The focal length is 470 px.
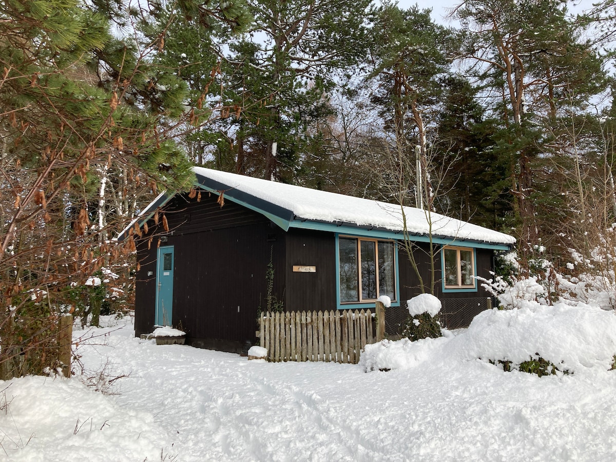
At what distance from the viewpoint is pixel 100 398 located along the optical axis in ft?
15.2

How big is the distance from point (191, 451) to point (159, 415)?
1078mm

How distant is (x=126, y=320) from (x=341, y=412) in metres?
15.4

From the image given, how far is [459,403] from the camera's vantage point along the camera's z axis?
5.06m

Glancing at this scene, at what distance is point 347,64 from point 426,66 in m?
4.59

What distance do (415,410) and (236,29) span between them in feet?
15.9

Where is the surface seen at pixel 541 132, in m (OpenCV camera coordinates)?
(10.85, -4.58, 21.89)

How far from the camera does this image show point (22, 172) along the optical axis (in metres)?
5.34

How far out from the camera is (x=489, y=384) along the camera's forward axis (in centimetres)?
557

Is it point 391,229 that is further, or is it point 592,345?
point 391,229

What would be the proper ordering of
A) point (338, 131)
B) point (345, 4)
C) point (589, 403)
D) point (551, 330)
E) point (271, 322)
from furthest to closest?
point (338, 131) → point (345, 4) → point (271, 322) → point (551, 330) → point (589, 403)

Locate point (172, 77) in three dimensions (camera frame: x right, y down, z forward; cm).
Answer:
(-161, -182, 559)

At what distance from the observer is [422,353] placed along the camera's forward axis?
6.81 meters

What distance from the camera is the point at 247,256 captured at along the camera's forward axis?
1024cm

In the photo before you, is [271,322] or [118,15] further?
[271,322]

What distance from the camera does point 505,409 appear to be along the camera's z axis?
4.74 m

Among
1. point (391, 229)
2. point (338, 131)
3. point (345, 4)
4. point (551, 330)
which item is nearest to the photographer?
point (551, 330)

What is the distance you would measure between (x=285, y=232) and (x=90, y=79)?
6.02 meters

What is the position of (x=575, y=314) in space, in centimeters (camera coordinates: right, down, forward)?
(339, 106, 598)

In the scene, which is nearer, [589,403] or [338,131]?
[589,403]

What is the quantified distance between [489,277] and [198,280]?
958cm

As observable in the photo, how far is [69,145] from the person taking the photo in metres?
4.64

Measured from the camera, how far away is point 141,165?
5020 millimetres
